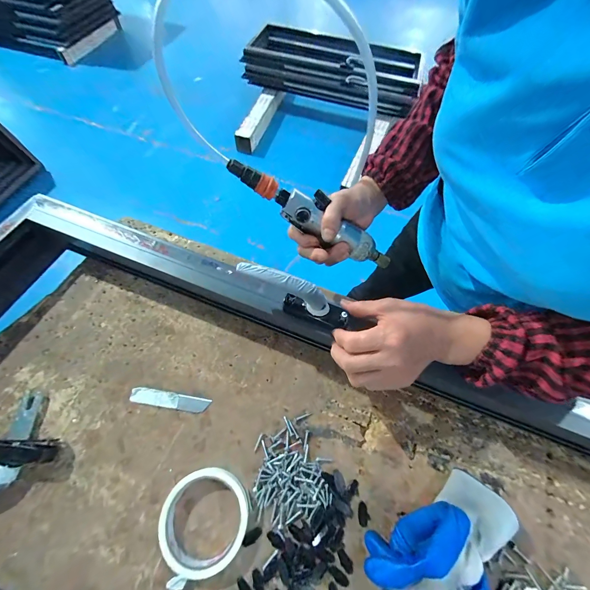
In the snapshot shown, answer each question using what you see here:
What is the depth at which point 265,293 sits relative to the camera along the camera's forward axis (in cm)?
37.2

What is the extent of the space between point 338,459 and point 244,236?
150.6cm

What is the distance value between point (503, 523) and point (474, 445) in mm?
84

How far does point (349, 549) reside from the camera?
311 millimetres

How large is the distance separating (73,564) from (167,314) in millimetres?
291

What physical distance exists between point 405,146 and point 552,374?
314mm

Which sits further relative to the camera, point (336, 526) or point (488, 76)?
point (336, 526)

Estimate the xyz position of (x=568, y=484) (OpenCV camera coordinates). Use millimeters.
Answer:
(344, 238, 349)

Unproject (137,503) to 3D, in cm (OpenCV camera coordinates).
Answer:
(-18.1, 24.0, 32.0)

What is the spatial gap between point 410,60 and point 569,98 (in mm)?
2310

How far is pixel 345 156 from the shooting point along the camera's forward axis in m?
1.993

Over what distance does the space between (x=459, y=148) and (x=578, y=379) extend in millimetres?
244

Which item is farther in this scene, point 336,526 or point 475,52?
point 336,526

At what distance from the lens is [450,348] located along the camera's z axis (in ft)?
1.002

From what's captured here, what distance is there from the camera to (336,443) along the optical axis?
35.9 centimetres

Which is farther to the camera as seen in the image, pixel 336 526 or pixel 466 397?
pixel 466 397

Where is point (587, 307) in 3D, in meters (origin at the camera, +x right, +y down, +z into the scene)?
(0.236, 0.010, 0.224)

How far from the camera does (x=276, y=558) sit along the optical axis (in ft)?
0.985

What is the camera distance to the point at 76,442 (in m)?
0.344

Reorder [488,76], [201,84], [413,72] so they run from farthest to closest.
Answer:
[201,84], [413,72], [488,76]

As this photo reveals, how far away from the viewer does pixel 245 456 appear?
0.344m

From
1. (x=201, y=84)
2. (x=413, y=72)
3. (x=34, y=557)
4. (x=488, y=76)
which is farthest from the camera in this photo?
(x=201, y=84)

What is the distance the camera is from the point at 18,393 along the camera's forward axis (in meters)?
0.367
